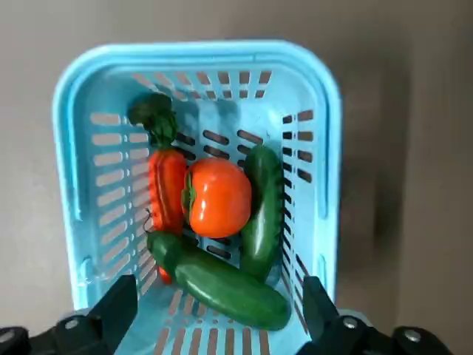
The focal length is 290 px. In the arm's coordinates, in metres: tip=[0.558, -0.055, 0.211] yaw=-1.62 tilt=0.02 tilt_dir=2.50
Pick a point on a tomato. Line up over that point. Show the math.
Tomato: pixel (217, 198)
Where the gripper would land: (230, 218)
Gap right in the image ≈ -0.012 m
Gap up in the image ≈ 0.020 m
Image right, in the arm's axes = (cos(yaw), sin(yaw)) = (cos(-1.62), sin(-1.62)) = (-0.049, -0.999)
Image up, in the arm's axes = (-sin(yaw), cos(yaw)) = (0.999, -0.049)
Move = gap right × image right + gap up × image up = -0.012 × (-0.049, -0.999) + 0.020 × (0.999, -0.049) = (0.021, 0.011) m
Target = tip + move = (0.558, -0.055) + (0.021, 0.011) = (0.579, -0.044) m
Distance to move = √(0.021² + 0.011²) = 0.024 m
Lined up to begin with (within 0.02 m)? 0.024 ≥ 0.02, so no
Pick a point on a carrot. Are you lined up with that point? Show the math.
Carrot: pixel (166, 192)
Where the gripper would land: (230, 218)
Gap right in the image ≈ -0.072 m
Gap up in the image ≈ 0.018 m
Image right, in the arm's axes = (cos(yaw), sin(yaw)) = (cos(-1.62), sin(-1.62)) = (-0.049, -0.999)
Image up, in the arm's axes = (-sin(yaw), cos(yaw)) = (0.999, -0.049)
Move = gap right × image right + gap up × image up = -0.072 × (-0.049, -0.999) + 0.018 × (0.999, -0.049) = (0.022, 0.071) m
Target = tip + move = (0.558, -0.055) + (0.022, 0.071) = (0.580, 0.016) m
Distance to move = √(0.022² + 0.071²) = 0.074 m
Lined up (within 0.02 m)? 0.074 ≥ 0.02, so no
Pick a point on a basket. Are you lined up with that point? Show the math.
Basket: pixel (325, 149)
Where the gripper would land: (230, 218)
Gap right in the image ≈ 0.069 m
Gap up in the image ≈ 0.068 m
Image right, in the arm's axes = (cos(yaw), sin(yaw)) = (cos(-1.62), sin(-1.62)) = (-0.049, -0.999)
Image up, in the arm's axes = (-sin(yaw), cos(yaw)) = (0.999, -0.049)
Move = gap right × image right + gap up × image up = 0.069 × (-0.049, -0.999) + 0.068 × (0.999, -0.049) = (0.065, -0.072) m
Target = tip + move = (0.558, -0.055) + (0.065, -0.072) = (0.623, -0.127) m
Distance to move = √(0.065² + (-0.072)²) = 0.097 m
Lined up (within 0.02 m)? 0.097 ≥ 0.02, so no
